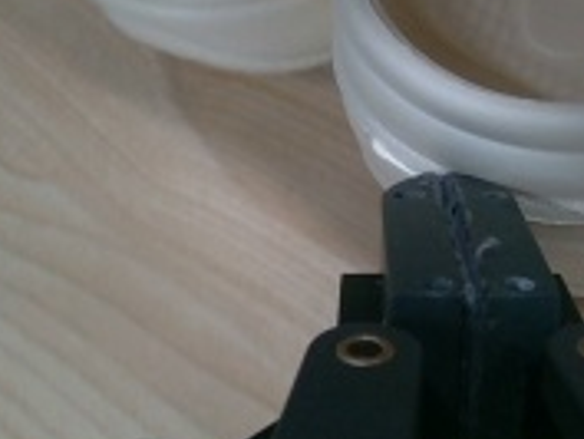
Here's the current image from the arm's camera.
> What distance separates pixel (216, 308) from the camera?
approximately 16.7 centimeters
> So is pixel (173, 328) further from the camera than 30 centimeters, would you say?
no
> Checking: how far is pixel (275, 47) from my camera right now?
approximately 15.8 centimeters
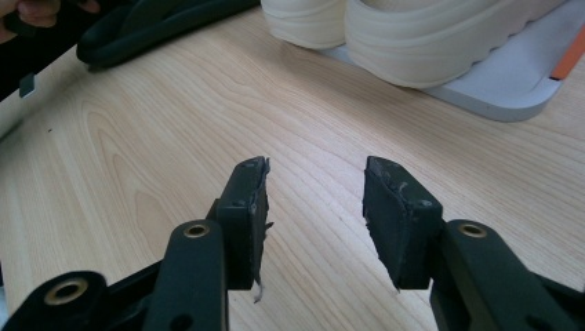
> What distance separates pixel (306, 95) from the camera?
approximately 24.0 centimeters
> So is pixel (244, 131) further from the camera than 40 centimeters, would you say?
no
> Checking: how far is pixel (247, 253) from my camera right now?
approximately 7.5 centimeters
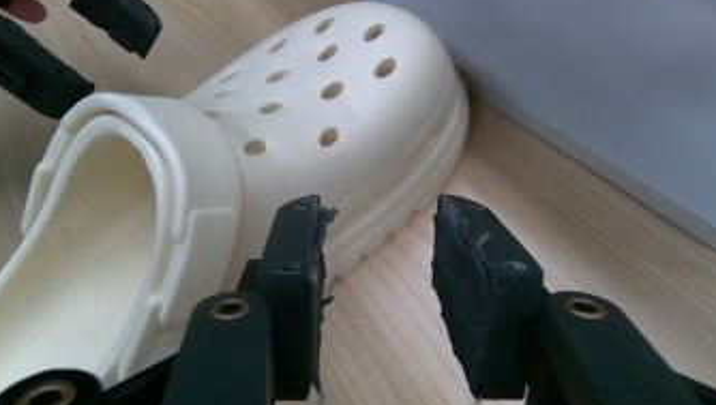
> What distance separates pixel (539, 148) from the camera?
approximately 22.0 centimeters
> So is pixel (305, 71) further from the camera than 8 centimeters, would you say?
yes
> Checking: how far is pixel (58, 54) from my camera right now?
approximately 33.6 centimeters
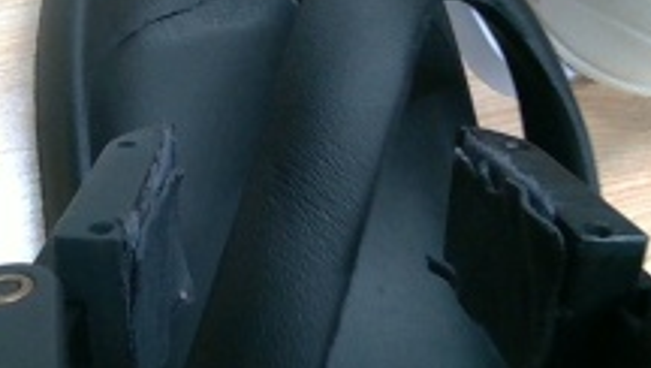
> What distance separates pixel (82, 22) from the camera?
approximately 14.9 centimeters
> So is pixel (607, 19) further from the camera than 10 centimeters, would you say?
yes
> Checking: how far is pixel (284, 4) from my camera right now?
approximately 18.5 centimeters
